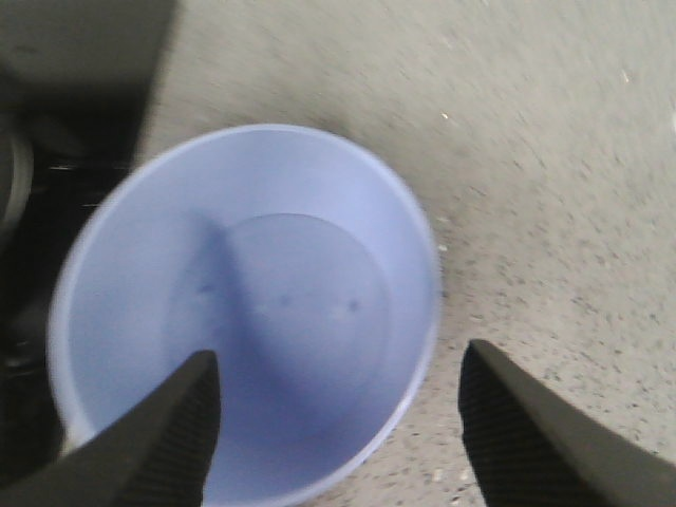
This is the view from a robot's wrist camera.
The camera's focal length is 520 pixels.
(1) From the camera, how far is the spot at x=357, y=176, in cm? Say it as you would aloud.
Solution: Twenty-three centimetres.
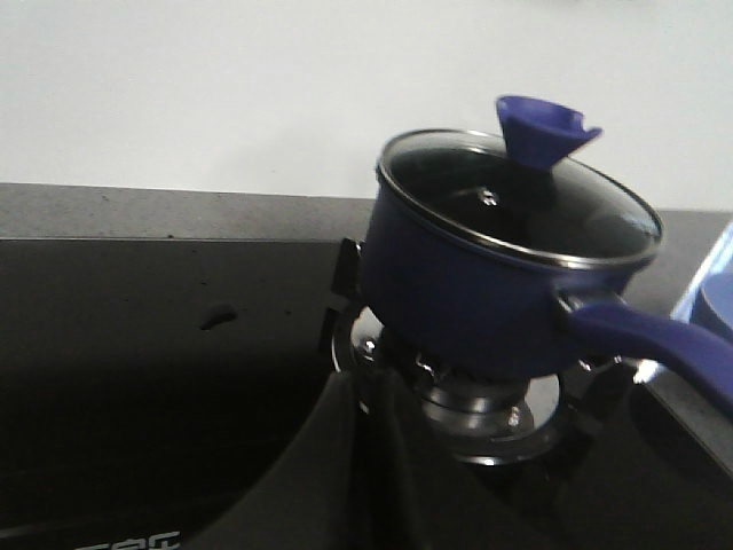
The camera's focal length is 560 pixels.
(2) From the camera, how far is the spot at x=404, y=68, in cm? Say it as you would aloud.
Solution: Fifty-five centimetres.
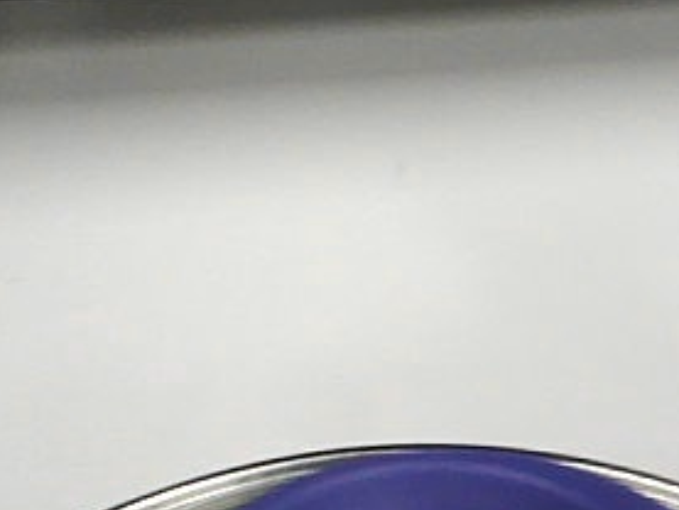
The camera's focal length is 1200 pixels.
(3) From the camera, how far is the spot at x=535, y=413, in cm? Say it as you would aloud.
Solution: Forty-four centimetres.
